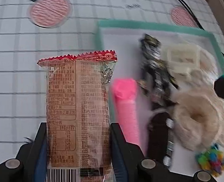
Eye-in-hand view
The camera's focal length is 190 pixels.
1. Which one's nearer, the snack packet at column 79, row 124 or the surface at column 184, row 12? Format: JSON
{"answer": "snack packet at column 79, row 124"}
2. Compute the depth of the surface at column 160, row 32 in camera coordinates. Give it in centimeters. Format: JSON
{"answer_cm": 29.0}
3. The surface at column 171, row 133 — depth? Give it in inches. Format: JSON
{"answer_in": 8.4}
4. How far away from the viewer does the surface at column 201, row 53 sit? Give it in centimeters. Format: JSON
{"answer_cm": 28.4}
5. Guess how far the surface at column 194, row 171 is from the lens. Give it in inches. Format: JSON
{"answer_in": 9.4}
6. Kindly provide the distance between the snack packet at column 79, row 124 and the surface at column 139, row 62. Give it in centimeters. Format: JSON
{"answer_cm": 18.3}
